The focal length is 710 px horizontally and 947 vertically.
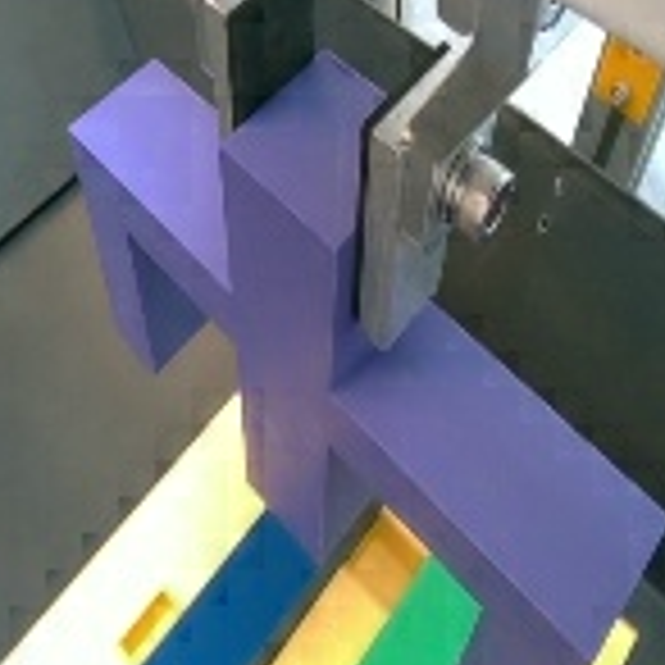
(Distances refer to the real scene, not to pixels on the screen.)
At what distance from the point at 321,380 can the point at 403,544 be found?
9.87 inches

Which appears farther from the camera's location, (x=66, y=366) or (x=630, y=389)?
(x=66, y=366)

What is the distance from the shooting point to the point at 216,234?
0.574 feet

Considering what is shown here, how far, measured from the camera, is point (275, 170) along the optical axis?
0.445 feet

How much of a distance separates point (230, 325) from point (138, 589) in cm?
22.4

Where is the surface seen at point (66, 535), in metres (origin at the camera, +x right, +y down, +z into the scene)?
(-0.165, 0.094, 0.425)

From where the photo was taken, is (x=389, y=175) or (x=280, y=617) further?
(x=280, y=617)

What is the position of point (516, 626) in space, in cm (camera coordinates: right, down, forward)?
(3.7, 4.5, 14.4)

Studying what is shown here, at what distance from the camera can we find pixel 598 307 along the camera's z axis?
40.3cm

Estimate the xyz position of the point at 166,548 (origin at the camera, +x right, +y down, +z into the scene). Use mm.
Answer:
(-89, 87, 371)

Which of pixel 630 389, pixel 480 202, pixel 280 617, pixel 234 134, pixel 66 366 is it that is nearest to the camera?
pixel 480 202

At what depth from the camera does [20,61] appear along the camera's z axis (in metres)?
0.540

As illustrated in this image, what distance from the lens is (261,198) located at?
13.6 cm

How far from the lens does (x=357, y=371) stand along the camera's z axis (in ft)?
0.514

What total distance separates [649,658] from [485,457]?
13.05 inches

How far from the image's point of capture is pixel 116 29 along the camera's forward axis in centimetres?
58.3

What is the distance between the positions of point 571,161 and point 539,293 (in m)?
0.065

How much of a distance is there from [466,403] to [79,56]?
504mm

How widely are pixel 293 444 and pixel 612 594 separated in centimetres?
7.9

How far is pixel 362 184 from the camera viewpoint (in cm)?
12.6

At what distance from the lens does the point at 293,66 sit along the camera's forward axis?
0.483 feet

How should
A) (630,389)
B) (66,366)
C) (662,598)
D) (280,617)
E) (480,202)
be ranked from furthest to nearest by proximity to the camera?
(66,366), (662,598), (630,389), (280,617), (480,202)

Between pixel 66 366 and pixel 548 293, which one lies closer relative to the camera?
pixel 548 293
